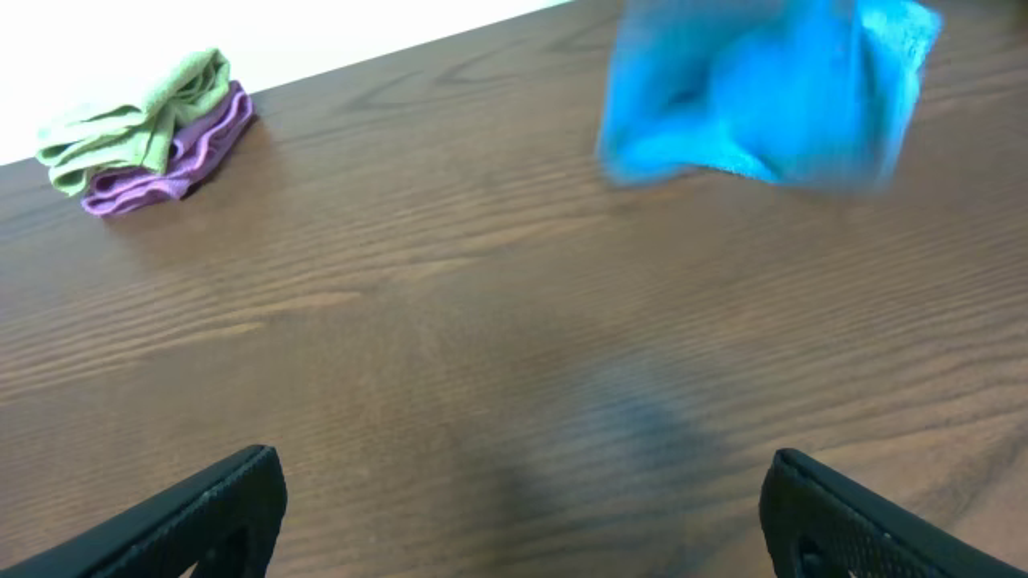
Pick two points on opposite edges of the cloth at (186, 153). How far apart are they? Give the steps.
Physical size: about 16.2 cm
Edge pixels: (97, 215), (253, 108)
Size in the image = sqrt((253 - 97)^2 + (215 - 108)^2) = 189 px
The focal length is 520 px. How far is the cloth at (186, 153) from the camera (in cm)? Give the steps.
Depth = focal length * physical size / size in the image = 520 * 16.2 / 189 = 44.6 cm
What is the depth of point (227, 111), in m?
0.47
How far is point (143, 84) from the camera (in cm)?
39.2
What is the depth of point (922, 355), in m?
0.23
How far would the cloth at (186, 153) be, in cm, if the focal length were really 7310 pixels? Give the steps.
Depth = focal length * physical size / size in the image = 7310 * 16.2 / 189 = 626.6 cm
